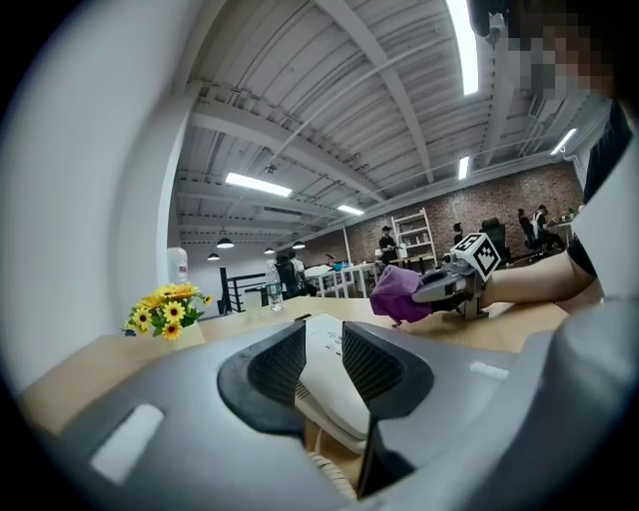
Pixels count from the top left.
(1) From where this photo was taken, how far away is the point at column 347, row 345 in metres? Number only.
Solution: 0.09
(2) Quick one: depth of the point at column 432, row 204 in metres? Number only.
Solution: 3.85
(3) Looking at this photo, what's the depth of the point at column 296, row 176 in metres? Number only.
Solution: 3.19
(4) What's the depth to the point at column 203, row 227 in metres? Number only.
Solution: 4.25
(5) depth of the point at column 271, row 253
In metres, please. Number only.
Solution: 5.72
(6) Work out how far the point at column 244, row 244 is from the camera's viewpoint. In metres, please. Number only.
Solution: 5.66
